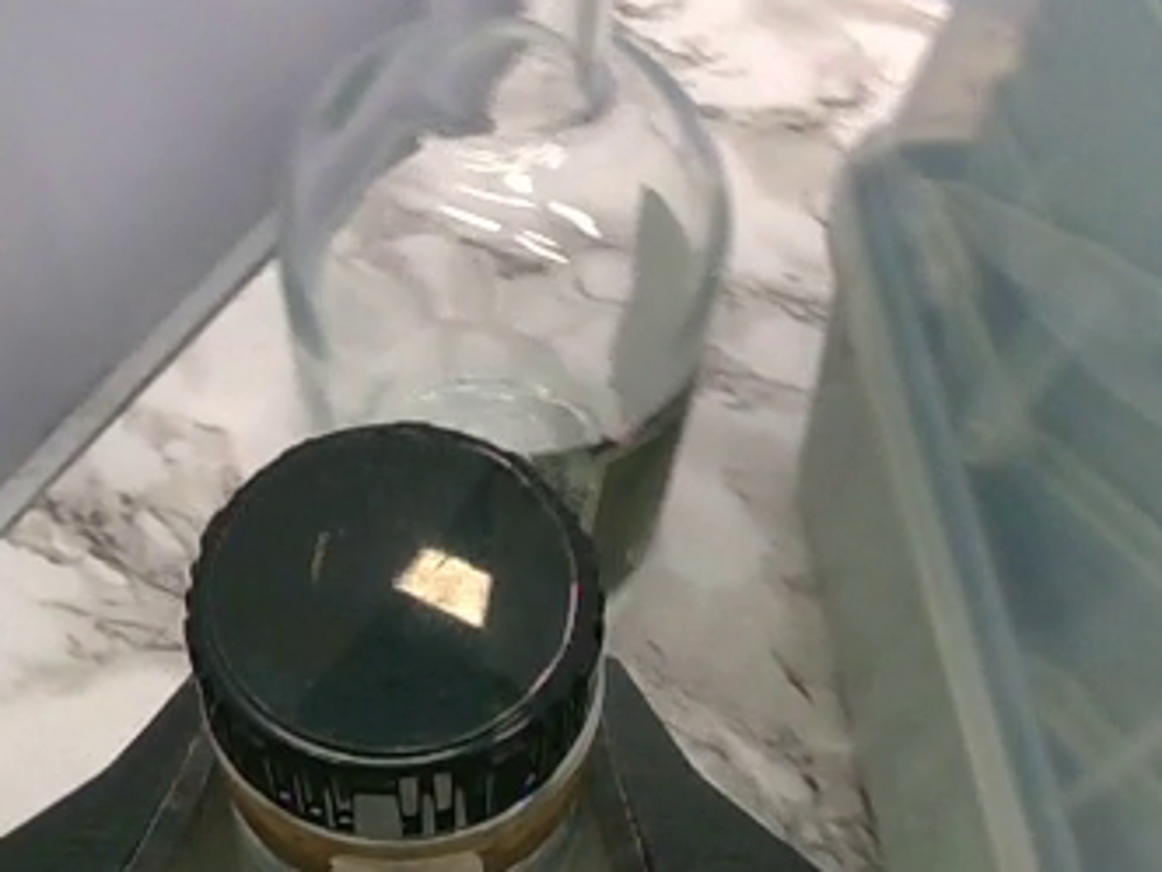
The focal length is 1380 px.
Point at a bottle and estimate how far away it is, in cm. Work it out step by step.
Pixel: (509, 201)
Endpoints: (356, 56), (713, 145)
Apparent span = sqrt((713 - 356)^2 + (145 - 56)^2) = 368 px
Physical span ≈ 7.1 cm
Distance = focal length * physical span / apparent span = 1380 * 7.1 / 368 = 26.6 cm
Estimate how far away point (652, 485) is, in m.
0.311
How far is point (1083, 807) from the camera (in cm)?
22.4
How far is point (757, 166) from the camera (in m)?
0.473
